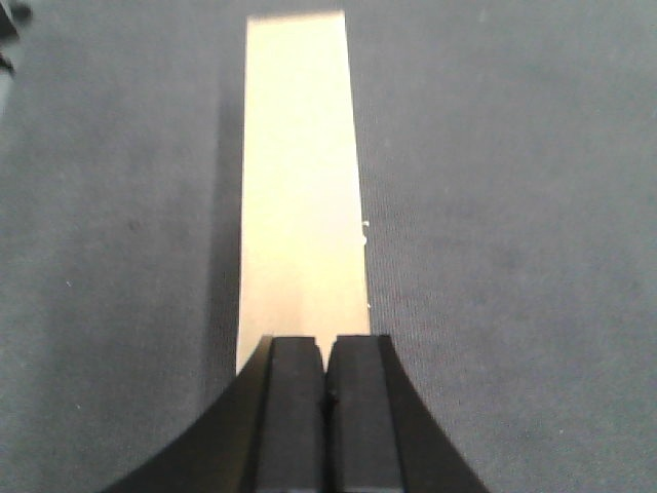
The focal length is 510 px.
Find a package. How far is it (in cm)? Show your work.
Location: (300, 185)
Opposite edges: (242, 191), (359, 191)
Size in the image = 359 - 242 = 117 px
Real size: about 5.4 cm
Depth = focal length * real size / size in the image = 510 * 5.4 / 117 = 23.5 cm
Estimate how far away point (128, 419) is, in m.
0.332
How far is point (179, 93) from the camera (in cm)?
44.9
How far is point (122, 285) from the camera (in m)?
0.372
